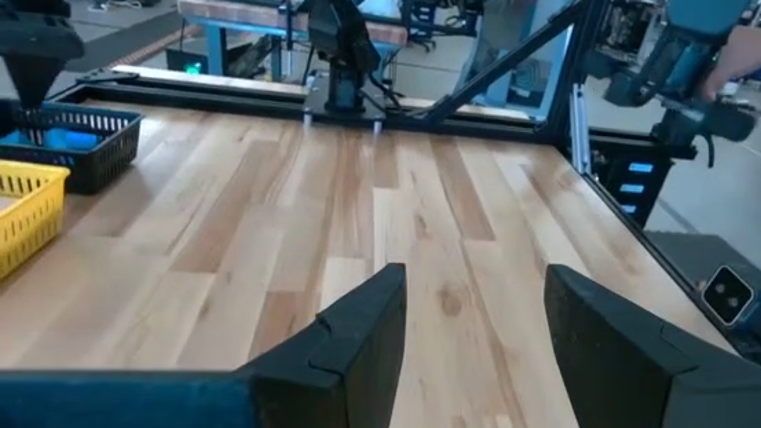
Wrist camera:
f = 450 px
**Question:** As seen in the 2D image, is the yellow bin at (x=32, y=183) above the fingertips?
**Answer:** Yes.

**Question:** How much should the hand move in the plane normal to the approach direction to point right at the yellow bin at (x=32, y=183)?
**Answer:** In the gripper's frame, pointing the fingers straight at the yellow bin at (x=32, y=183) calls for a shift of 354 millimetres to the left and 50 millimetres down.

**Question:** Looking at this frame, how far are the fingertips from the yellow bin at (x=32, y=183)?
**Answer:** From the fingertips, the distance to the yellow bin at (x=32, y=183) comes to 438 millimetres.

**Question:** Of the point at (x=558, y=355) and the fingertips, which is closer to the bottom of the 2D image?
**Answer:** The point at (x=558, y=355) is nearer the bottom of the 2D image than the fingertips.

